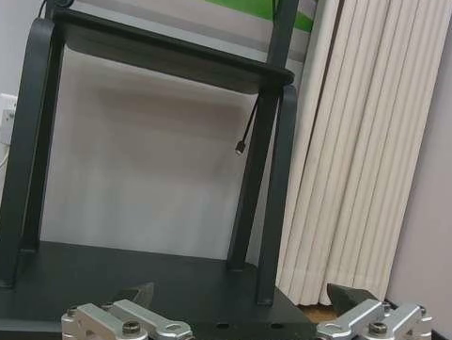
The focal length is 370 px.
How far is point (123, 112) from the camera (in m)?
0.97
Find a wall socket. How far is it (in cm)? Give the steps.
Position in the image: (7, 104)
Endpoints: (1, 142), (8, 94)
Size in pixels = √((8 − 1)² + (142 − 94)²) = 49 px
Actual size ≈ 12.1 cm
Depth = focal length × actual size / size in pixels = 370 × 12.1 / 49 = 91.4 cm
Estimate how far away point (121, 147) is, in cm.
98.7
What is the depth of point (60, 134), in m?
0.95
